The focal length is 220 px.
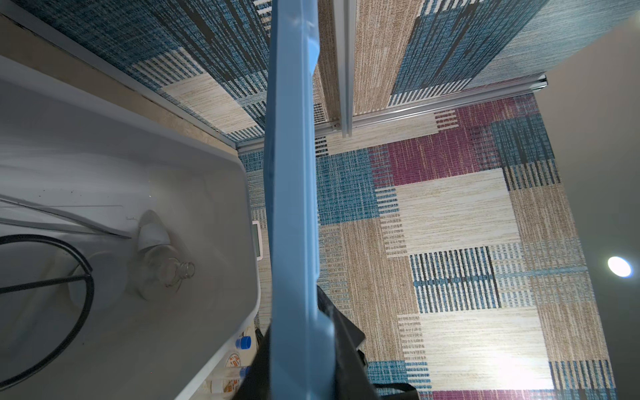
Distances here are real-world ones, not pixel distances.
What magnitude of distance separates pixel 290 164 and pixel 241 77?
0.487 meters

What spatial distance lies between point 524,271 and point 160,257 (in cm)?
87.8

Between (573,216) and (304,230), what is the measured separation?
0.908 metres

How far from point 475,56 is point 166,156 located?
2.123 ft

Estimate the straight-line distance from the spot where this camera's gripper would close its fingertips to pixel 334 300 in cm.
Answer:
68.5

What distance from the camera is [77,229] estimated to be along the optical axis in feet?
0.909

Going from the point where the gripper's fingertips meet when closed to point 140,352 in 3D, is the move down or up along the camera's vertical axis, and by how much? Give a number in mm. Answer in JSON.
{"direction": "down", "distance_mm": 128}

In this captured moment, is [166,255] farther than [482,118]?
No

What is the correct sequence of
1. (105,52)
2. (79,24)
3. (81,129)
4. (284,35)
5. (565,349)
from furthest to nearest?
(565,349), (105,52), (79,24), (81,129), (284,35)

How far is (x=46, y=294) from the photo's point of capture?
239mm

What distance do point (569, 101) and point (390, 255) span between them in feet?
1.951

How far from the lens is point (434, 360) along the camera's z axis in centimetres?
64.6

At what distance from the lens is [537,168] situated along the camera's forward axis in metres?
0.638

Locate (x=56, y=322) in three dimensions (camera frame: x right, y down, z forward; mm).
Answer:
(-276, 133, 246)

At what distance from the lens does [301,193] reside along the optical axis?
0.072 m

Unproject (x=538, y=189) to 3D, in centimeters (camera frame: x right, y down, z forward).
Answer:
(65.6, -1.0, 63.2)

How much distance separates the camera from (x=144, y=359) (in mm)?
256

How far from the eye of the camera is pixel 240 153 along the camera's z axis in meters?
0.822

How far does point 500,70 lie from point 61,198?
35.47 inches

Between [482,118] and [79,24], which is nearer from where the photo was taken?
[79,24]

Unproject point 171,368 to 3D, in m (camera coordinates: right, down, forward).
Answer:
(-0.142, 0.172, 0.235)

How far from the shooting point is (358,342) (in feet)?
0.824

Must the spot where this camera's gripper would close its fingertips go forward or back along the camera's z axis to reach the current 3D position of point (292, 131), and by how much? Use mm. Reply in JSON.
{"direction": "back", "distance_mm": 19}

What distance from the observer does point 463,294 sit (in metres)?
0.644

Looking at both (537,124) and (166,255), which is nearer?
(166,255)

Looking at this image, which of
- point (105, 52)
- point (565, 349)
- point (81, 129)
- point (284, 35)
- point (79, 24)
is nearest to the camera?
point (284, 35)

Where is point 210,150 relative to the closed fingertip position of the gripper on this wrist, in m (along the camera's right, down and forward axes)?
(-0.124, -0.102, 0.196)
